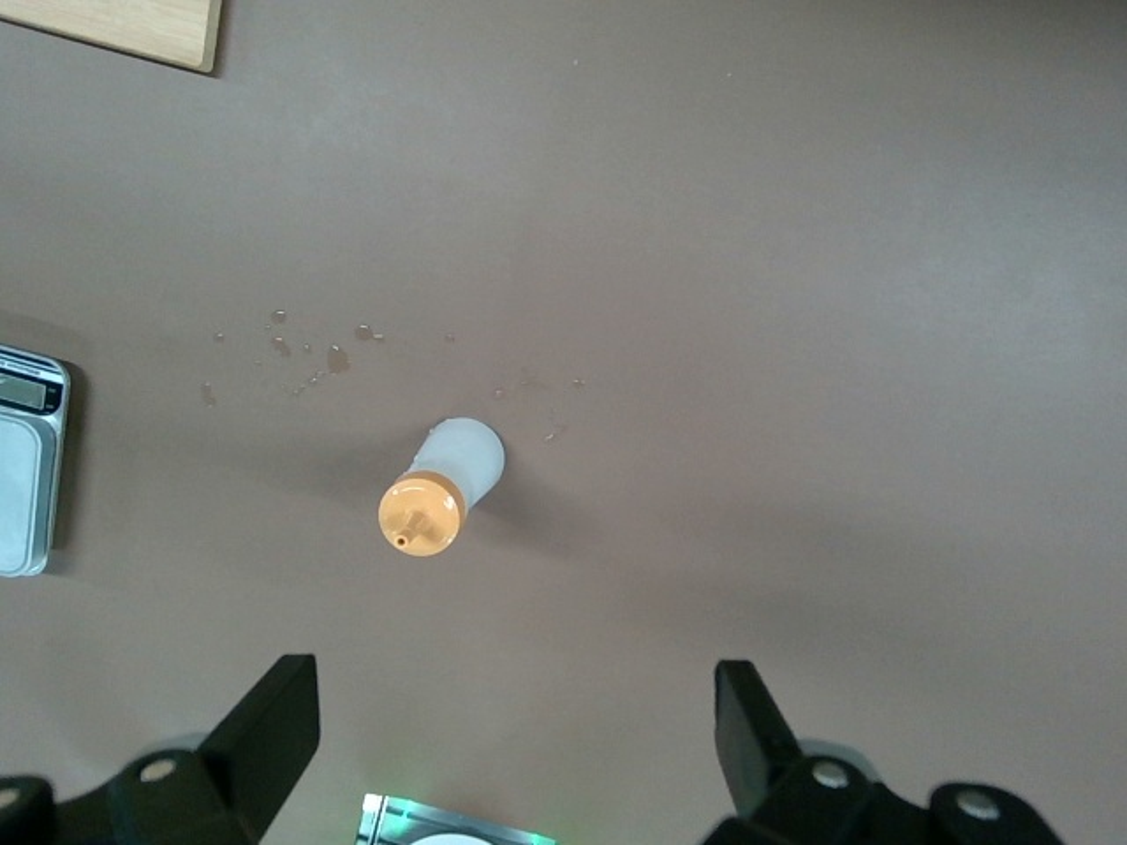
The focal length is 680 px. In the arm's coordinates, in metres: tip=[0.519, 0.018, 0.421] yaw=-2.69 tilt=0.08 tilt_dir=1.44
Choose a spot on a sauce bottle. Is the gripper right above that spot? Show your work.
Sauce bottle: pixel (441, 495)
Spot straight below the gripper: (572, 404)
Gap right in the picture ≈ -0.080 m
Gap up in the picture ≈ -0.034 m
Picture right, in the arm's axes = (cos(yaw), sin(yaw)) = (cos(-2.69), sin(-2.69)) = (-0.900, -0.436)
Picture up, in the arm's axes = (-sin(yaw), cos(yaw)) = (0.436, -0.900)
Move = gap right × picture right + gap up × picture up = -0.080 × (-0.900, -0.436) + (-0.034) × (0.436, -0.900) = (0.057, 0.065) m
New position = tip + move = (0.519, 0.018) + (0.057, 0.065) = (0.576, 0.083) m
Distance to move = √(0.057² + 0.065²) = 0.086 m
Lined up (within 0.02 m)? 0.086 ≥ 0.02, so no
